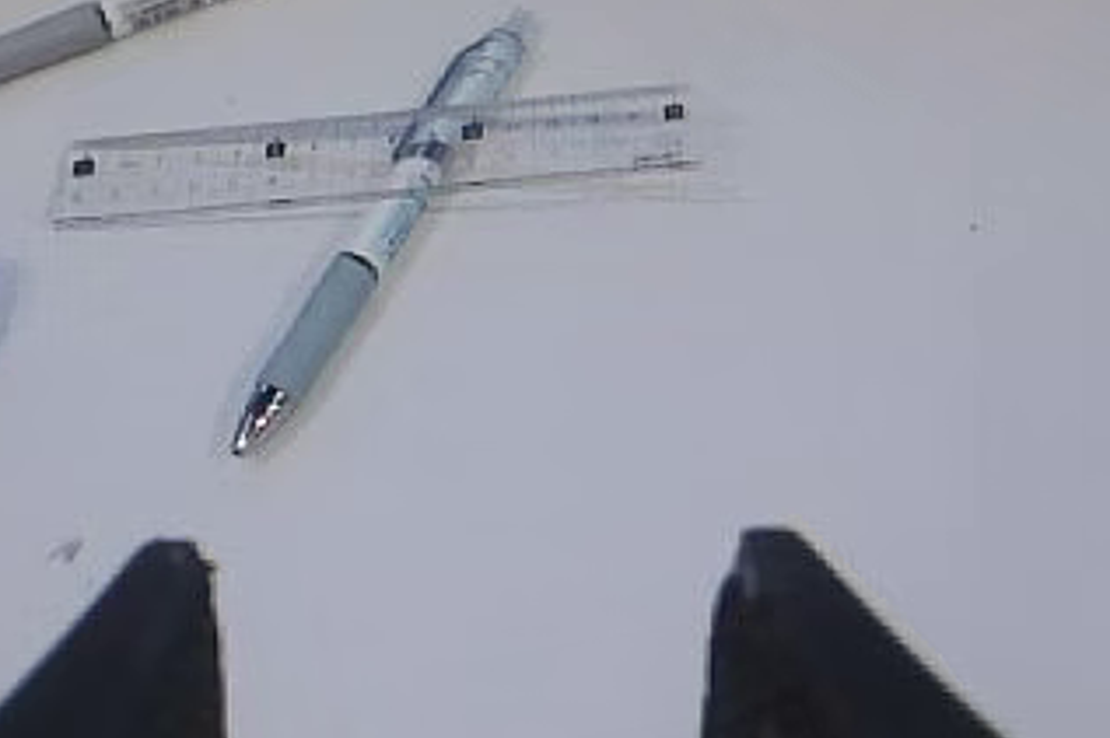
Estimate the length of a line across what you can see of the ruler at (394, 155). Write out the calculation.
Actual size ≈ 15.9 cm
Opposite edges: (58, 186), (689, 128)
Size in pixels = √((689 - 58)² + (186 - 128)²) = 634 px
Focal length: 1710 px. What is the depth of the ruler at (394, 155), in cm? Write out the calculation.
Depth = focal length × actual size / size in pixels = 1710 × 15.9 / 634 = 42.9 cm
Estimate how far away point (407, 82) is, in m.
0.450
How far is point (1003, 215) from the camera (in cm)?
41.7
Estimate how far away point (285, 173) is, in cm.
42.4
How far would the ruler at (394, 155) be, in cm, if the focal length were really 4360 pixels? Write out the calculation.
Depth = focal length × actual size / size in pixels = 4360 × 15.9 / 634 = 109.3 cm
